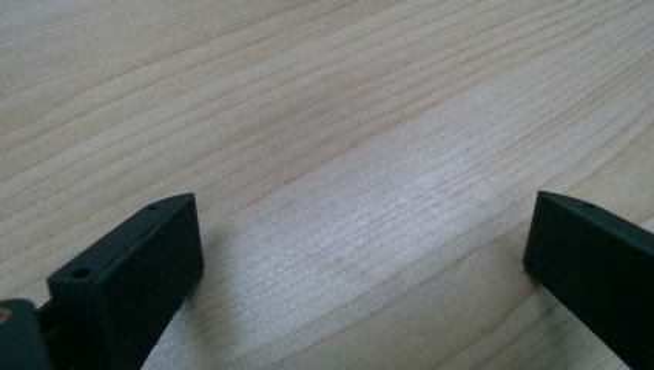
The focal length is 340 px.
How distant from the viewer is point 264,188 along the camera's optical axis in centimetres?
13.7

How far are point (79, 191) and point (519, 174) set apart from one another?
183 mm

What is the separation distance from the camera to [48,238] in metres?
0.128

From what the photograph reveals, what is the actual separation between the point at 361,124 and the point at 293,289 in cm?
7.7

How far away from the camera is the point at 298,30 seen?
0.587 feet

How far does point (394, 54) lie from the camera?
0.171 meters

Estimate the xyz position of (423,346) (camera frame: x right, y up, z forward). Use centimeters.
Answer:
(3.2, -5.4, 11.2)

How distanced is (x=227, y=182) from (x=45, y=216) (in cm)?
7.2

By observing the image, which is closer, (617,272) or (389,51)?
(617,272)

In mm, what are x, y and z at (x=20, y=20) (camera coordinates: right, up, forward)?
(-170, 92, 185)

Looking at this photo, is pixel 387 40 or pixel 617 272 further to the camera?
pixel 387 40

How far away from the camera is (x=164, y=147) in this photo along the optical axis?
0.146m

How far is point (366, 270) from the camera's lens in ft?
0.402

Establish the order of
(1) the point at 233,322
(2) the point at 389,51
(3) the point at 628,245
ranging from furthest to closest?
(2) the point at 389,51 → (1) the point at 233,322 → (3) the point at 628,245

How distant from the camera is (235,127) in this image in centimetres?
15.1

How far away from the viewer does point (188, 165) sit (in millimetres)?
142

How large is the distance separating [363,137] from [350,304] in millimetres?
70
